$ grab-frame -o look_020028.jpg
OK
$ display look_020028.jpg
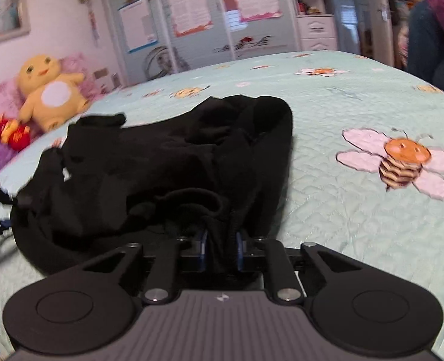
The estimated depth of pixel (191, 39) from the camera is 209.5 centimetres.
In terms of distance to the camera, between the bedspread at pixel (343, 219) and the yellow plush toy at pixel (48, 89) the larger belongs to the yellow plush toy.
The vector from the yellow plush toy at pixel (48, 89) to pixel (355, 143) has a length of 168.0 centimetres.
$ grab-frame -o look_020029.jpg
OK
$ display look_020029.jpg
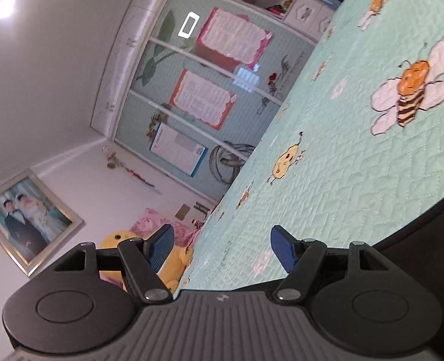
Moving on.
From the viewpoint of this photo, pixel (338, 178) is 23.1 centimetres away.
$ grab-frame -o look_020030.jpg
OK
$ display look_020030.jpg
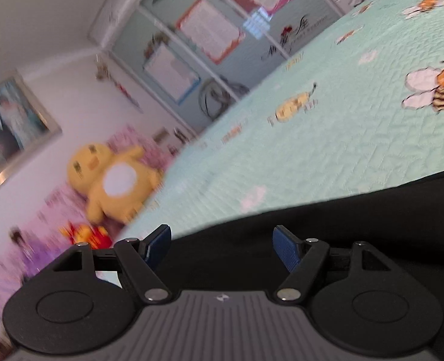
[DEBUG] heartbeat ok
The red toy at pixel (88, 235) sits 106.1 centimetres from the camera.
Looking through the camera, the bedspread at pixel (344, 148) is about 22.5 centimetres away.
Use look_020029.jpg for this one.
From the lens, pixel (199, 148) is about 245.5 centimetres away.
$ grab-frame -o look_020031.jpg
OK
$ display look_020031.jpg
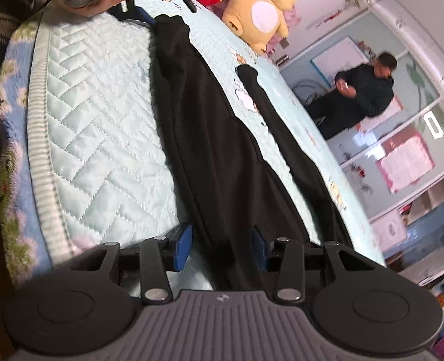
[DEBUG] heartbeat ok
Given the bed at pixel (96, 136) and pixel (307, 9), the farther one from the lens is pixel (307, 9).
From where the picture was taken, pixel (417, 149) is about 169.3 centimetres away.
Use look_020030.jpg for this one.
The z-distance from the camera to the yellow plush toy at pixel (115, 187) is 120.8 centimetres.
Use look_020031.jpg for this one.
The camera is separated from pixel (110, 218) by 11.9 centimetres.
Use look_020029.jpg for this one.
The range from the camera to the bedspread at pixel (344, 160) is 23.6 centimetres.
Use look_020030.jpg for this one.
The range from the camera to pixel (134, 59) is 220.7 centimetres.
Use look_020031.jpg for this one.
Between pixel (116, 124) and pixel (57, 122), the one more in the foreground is pixel (57, 122).
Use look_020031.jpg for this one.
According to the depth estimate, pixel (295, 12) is 142.5 centimetres from the camera.
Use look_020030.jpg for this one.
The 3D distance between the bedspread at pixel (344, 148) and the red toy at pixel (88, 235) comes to 125.6 centimetres.
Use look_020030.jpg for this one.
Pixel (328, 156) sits 24.0 centimetres from the camera.
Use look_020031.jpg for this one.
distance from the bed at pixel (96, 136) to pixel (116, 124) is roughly 2.2 centimetres
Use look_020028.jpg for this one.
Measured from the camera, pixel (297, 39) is 186.3 centimetres away.
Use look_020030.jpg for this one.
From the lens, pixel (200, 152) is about 96.8 centimetres away.
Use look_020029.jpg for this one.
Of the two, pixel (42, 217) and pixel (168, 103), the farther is pixel (168, 103).
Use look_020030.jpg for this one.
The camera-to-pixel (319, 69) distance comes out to 50.6 centimetres.
